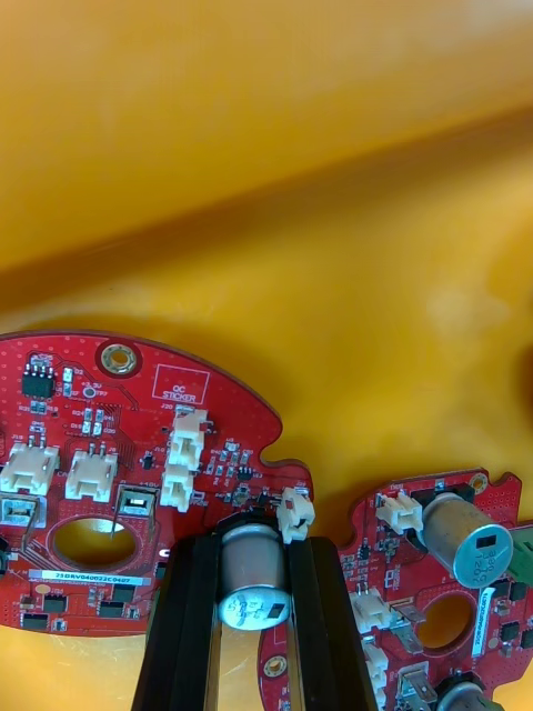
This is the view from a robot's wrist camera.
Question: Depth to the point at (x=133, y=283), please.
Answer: 8.6cm.

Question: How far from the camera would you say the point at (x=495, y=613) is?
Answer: 12.4cm.

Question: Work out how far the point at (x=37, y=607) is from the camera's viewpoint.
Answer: 9.7cm.

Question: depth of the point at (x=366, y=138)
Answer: 8.3cm.

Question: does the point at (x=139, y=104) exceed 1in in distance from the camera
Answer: Yes.

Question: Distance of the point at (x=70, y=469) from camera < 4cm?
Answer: No.

